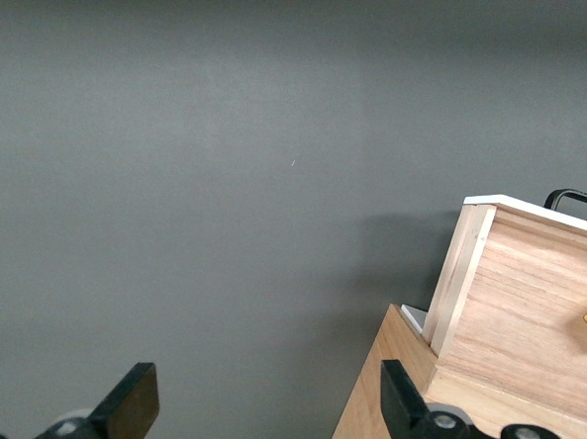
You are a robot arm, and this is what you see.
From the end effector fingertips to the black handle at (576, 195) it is 0.444 meters.
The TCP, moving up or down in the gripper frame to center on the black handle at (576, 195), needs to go 0.091 meters up.
